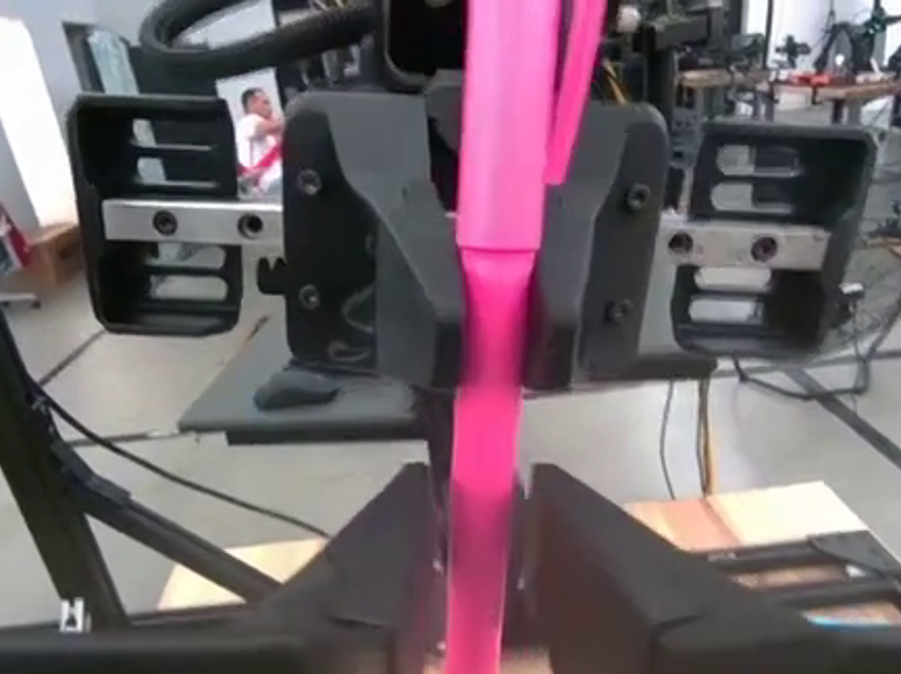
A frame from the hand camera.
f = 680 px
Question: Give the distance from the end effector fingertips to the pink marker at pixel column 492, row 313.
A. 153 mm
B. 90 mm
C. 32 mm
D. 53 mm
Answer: C. 32 mm

